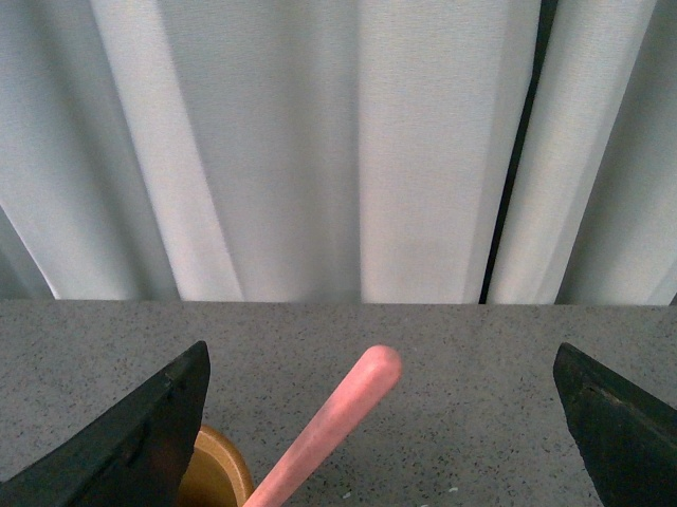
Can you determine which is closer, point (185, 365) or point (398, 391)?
point (185, 365)

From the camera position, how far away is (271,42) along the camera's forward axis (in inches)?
11.37

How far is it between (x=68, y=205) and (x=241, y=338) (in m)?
0.191

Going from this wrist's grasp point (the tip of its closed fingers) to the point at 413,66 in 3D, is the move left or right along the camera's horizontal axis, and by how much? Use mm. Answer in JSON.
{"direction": "right", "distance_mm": 41}

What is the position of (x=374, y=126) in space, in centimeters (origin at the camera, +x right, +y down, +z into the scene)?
(2.7, -9.9, 31.2)

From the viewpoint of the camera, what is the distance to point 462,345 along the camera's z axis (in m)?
0.362

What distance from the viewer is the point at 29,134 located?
0.325 meters

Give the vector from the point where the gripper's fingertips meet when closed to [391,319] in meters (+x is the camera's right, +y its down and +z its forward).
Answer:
(0.041, 0.034, 0.291)

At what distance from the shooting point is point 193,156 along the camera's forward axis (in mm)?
322

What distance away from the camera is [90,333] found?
387 mm

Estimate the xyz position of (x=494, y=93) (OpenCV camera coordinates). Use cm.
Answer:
(10.6, -11.3, 28.6)

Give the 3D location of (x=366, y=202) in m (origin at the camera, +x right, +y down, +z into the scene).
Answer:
(0.023, -0.048, 0.356)

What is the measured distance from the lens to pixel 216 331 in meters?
0.384

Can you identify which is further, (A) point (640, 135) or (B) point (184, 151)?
(A) point (640, 135)

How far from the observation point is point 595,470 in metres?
0.086

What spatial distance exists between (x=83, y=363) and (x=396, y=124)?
324 mm

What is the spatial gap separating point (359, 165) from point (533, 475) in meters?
0.253

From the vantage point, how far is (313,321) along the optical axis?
0.392 meters

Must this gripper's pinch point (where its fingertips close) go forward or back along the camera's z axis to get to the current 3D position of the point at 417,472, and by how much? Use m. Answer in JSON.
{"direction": "forward", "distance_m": 0.170}

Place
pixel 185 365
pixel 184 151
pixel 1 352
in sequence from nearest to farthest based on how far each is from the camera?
pixel 185 365 < pixel 184 151 < pixel 1 352

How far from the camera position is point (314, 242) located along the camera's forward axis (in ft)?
1.322

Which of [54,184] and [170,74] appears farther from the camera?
[54,184]

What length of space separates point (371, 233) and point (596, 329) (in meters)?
0.218

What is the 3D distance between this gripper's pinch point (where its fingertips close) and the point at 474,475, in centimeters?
21.9

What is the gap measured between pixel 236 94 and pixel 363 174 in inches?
4.47

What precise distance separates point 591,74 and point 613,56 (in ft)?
0.047

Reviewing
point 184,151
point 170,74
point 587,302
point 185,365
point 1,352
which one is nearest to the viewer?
point 185,365
